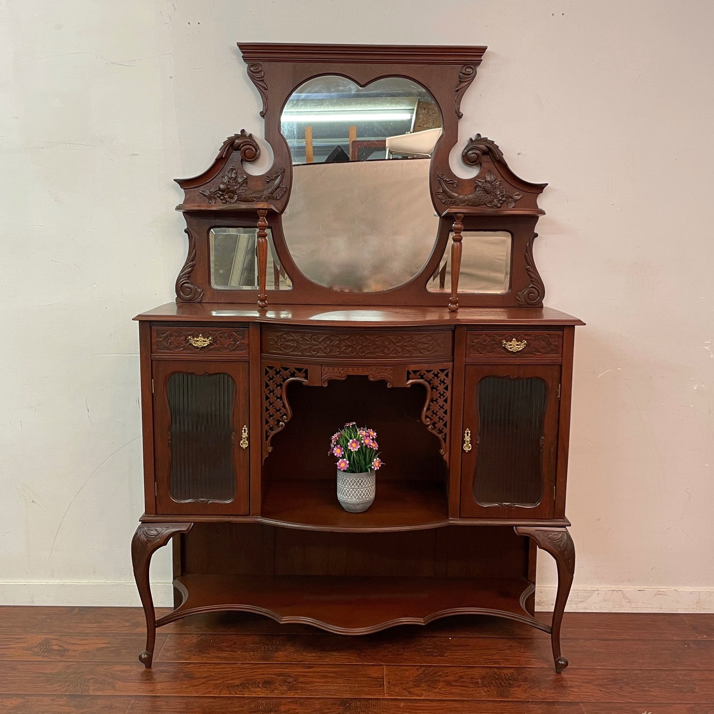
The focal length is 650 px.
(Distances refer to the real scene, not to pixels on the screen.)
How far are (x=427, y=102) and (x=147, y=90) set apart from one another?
1.04 metres

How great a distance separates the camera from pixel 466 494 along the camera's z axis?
7.14 feet

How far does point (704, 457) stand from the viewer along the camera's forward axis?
257 centimetres

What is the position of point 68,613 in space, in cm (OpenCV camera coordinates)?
(-115, 102, 255)

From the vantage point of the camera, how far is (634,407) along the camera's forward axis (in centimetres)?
254

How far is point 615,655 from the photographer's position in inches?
91.5

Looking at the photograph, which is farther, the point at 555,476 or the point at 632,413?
the point at 632,413

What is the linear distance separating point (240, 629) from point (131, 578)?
1.71 ft

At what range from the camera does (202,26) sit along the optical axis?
2377mm

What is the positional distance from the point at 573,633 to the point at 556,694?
402mm

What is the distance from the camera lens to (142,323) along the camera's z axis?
2.09m

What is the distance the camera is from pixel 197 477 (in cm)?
219

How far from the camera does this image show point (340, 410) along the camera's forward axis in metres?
2.52

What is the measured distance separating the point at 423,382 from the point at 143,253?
1.20m

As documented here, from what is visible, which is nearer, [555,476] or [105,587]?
[555,476]

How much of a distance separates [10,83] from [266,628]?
226 centimetres

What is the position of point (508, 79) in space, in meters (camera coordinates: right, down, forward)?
(0.56, -1.02, 2.40)

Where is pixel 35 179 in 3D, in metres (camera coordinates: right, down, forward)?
(-1.21, -0.67, 2.44)

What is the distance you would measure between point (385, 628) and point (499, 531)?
604mm

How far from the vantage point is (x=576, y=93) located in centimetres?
241
